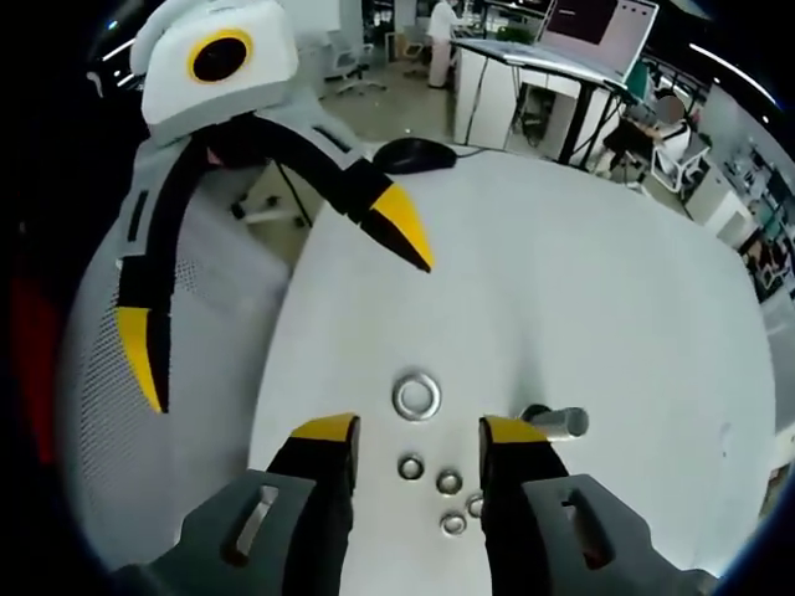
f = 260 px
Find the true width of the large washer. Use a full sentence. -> A grasp on the large washer requires a jaw opening of about 0.03 metres.
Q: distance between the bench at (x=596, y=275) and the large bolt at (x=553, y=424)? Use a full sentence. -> The bench and the large bolt sit about 0.19 metres from each other.
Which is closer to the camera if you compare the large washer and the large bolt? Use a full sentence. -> Comparing the large washer and the large bolt, the smaller distance from the camera belongs to the large bolt.
